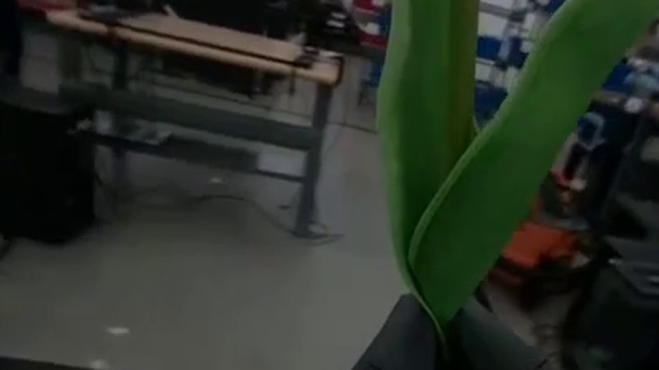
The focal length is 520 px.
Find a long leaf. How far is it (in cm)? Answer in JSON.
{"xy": [476, 211], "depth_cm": 9.0}
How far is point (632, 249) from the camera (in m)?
2.137
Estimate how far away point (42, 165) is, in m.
2.042
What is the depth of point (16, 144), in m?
2.004
